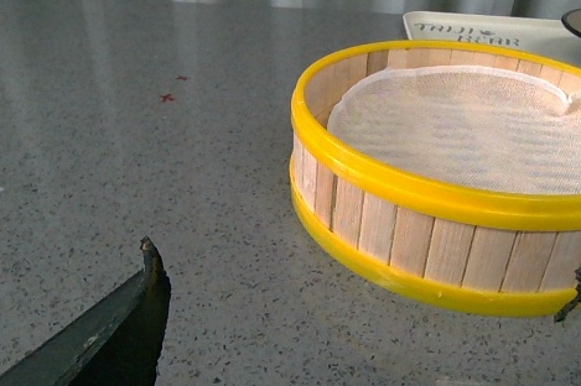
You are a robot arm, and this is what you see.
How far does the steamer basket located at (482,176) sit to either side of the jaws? Right 8.3 cm
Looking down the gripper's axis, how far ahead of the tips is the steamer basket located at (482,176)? 17.4 cm
